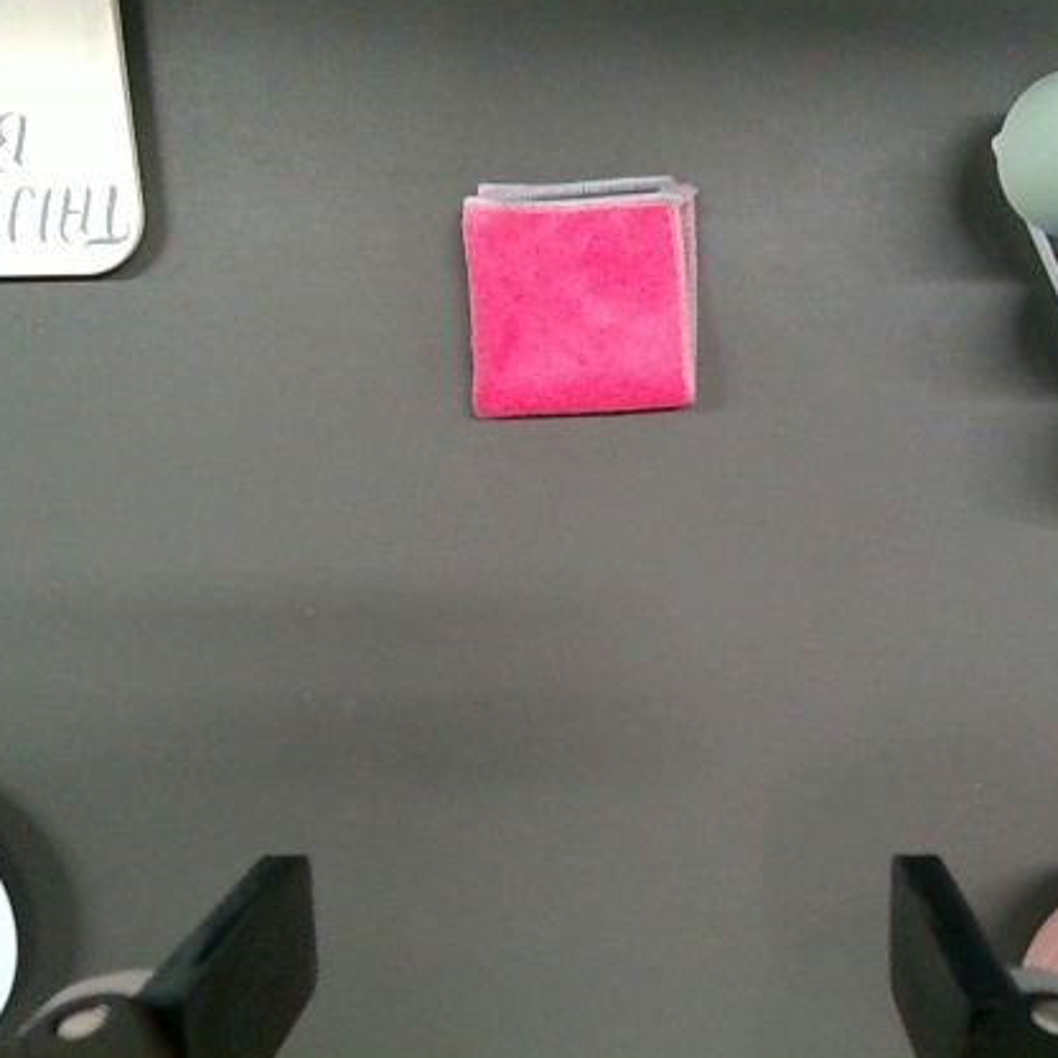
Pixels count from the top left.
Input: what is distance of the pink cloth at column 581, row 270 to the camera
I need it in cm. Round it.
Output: Approximately 51 centimetres.
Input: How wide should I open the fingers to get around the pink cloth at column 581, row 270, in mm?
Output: Approximately 118 millimetres.
